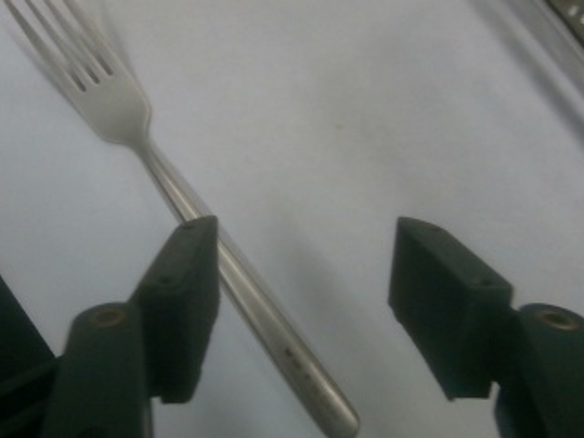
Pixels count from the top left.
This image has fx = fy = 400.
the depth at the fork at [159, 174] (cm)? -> 14.8
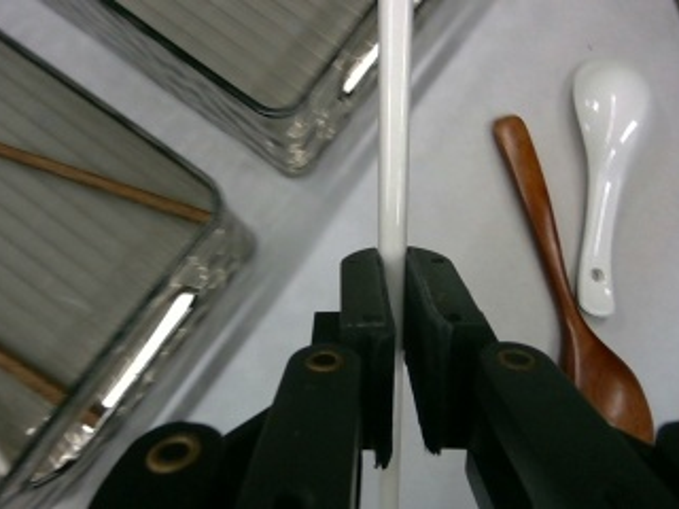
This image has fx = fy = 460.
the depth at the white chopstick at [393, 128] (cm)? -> 8.2
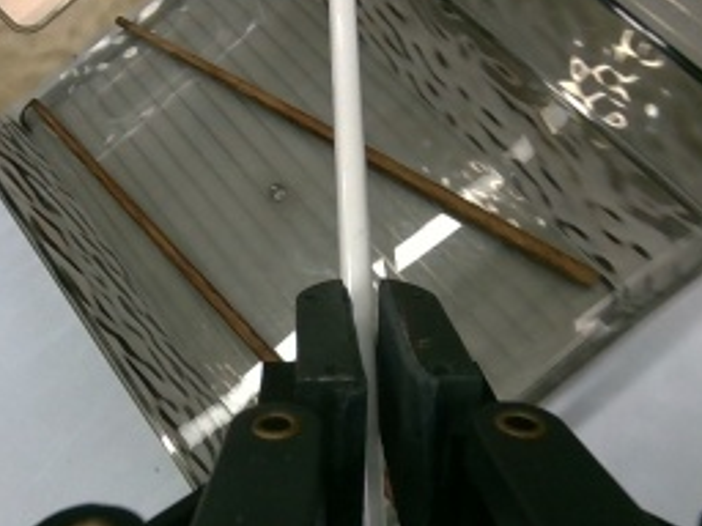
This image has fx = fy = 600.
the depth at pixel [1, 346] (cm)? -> 26.1
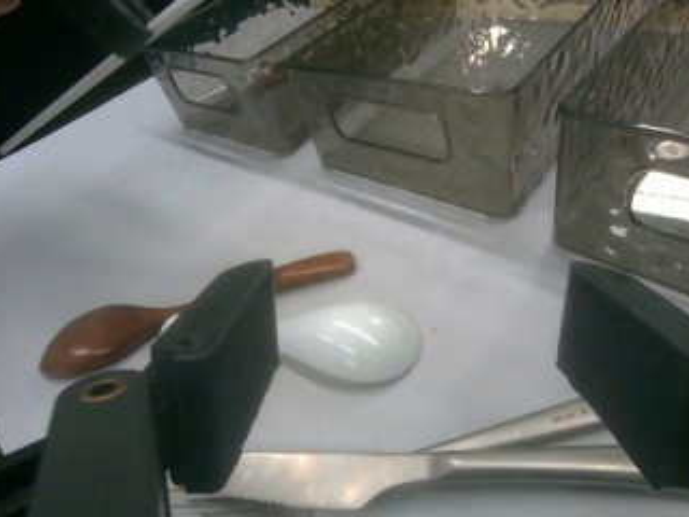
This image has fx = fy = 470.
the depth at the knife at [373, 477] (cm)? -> 16.6
